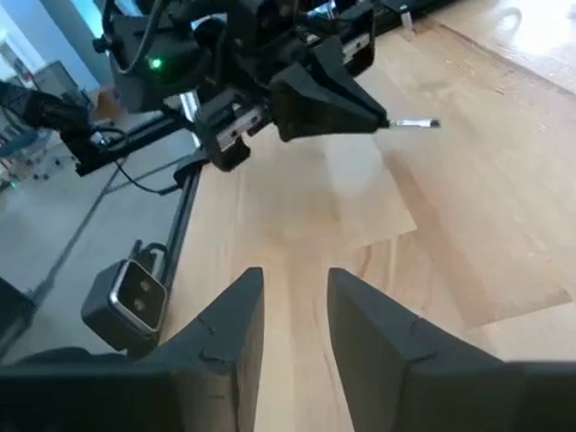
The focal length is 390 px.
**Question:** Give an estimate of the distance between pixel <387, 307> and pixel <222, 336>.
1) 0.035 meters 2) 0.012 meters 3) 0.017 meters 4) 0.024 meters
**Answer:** 1)

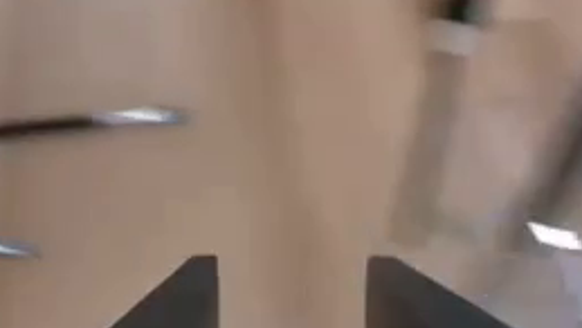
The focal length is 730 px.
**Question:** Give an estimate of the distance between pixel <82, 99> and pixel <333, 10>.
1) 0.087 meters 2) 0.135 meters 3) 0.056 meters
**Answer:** 2)

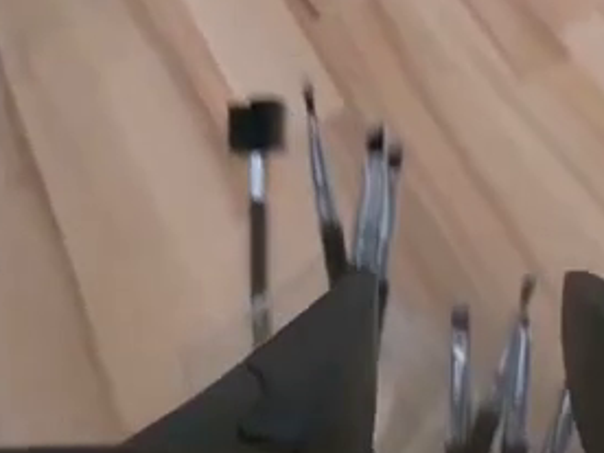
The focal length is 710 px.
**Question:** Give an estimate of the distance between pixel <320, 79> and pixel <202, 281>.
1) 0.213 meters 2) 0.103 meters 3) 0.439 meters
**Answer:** 2)

